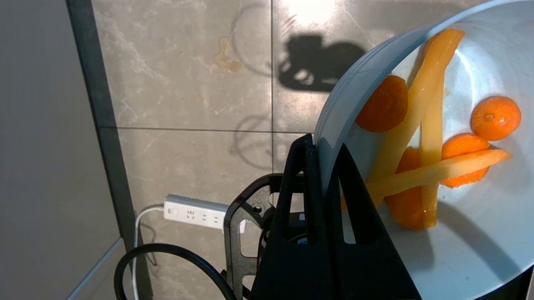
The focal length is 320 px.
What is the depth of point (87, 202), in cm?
63.7
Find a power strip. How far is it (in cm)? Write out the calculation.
Pixel: (196, 212)
Edges: (192, 223), (197, 199)
Apparent size = √((197 − 192)² + (223 − 199)²) = 25 px
Real size ≈ 6.3 cm
Depth = focal length × real size / apparent size = 320 × 6.3 / 25 = 80.6 cm
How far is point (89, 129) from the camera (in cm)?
63.7
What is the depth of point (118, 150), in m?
0.784
